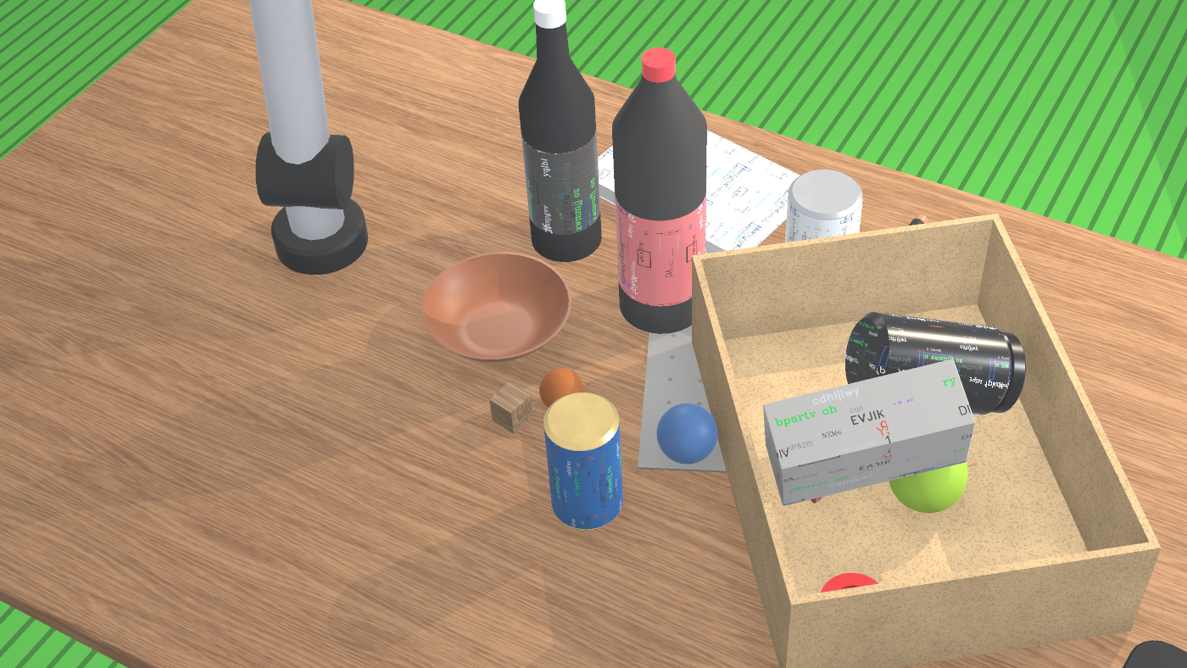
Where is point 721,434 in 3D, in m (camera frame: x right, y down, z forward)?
(0.120, 0.094, 1.485)

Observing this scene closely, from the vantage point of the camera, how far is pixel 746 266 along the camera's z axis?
1528 millimetres

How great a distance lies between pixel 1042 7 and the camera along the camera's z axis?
11.378 feet

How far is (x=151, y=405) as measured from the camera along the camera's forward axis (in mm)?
1578

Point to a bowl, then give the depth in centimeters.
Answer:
[496,306], 164.6 centimeters

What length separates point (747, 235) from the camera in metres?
1.680

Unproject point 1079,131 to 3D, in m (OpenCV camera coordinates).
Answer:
(0.969, -0.403, 3.178)

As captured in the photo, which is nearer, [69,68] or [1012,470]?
[1012,470]

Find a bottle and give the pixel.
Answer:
(659,197)

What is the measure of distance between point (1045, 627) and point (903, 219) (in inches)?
21.18

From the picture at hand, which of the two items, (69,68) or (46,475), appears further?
(69,68)

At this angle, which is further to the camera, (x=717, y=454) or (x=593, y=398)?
(x=717, y=454)

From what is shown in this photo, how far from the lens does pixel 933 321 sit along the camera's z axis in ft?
4.702

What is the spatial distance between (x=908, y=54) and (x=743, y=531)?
2.153 m

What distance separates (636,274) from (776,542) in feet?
1.224

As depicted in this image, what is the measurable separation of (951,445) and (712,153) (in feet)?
1.793

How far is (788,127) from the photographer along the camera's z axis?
10.580ft

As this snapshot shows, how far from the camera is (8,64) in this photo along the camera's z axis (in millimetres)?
3482

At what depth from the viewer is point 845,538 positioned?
1.426 metres
